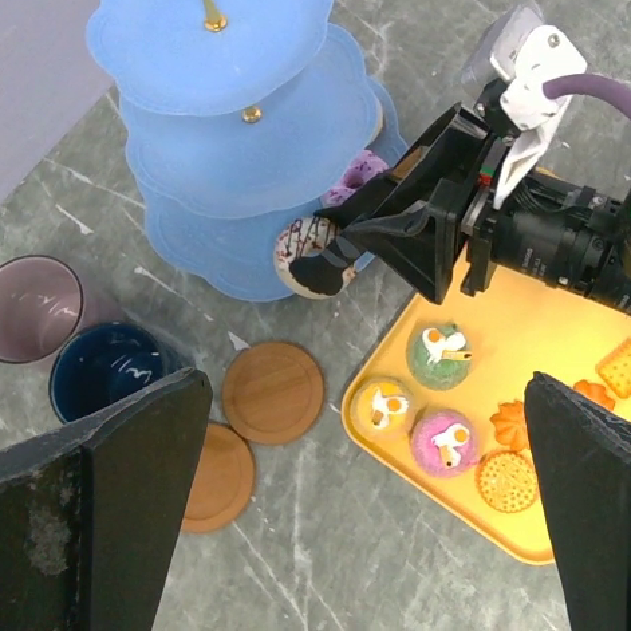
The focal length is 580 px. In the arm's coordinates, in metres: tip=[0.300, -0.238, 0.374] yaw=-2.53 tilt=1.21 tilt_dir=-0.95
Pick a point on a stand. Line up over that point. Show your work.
Stand: pixel (201, 256)
Where the gripper would land: (393, 468)
Error right in the picture ≈ -0.177 m
Error up in the picture ≈ 0.186 m
Picture right, in the arm's axes = (cos(yaw), sin(yaw)) = (cos(-2.53), sin(-2.53)) = (-0.819, -0.574)
Picture up, in the arm's axes = (-sin(yaw), cos(yaw)) = (0.574, -0.819)
Move = error right * picture right + error up * picture up = -0.177 * (-0.819, -0.574) + 0.186 * (0.574, -0.819) = (0.252, -0.051) m
Goal = tip + move = (0.300, -0.238) + (0.252, -0.051) = (0.552, -0.289) m
Distance to move = sqrt(0.252^2 + (-0.051)^2) = 0.257 m
Lined up already (within 0.02 m)? 0.257 >= 0.02, so no
